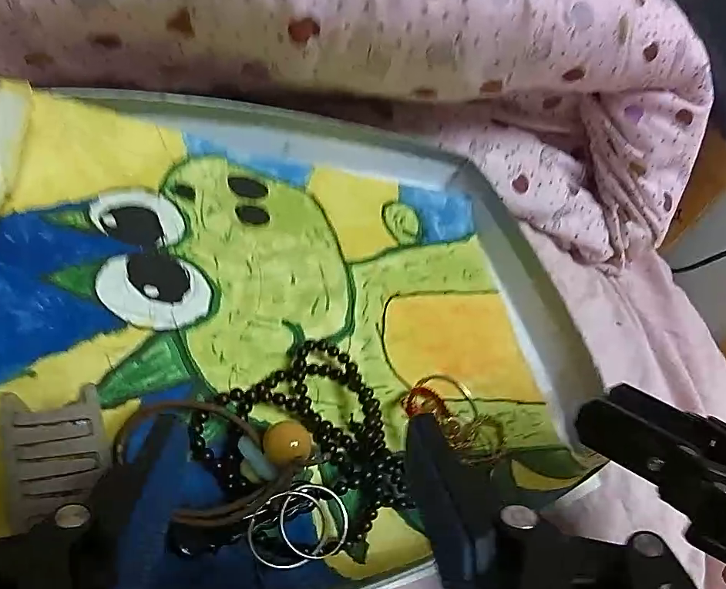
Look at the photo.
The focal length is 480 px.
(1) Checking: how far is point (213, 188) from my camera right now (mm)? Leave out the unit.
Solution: 255
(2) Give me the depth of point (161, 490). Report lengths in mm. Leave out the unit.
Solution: 86
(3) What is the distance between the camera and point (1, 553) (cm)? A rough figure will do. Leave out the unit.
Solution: 6
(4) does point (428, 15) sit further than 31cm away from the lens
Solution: No.
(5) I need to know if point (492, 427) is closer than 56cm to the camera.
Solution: Yes.
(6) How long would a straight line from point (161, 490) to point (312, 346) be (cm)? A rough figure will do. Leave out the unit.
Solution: 13
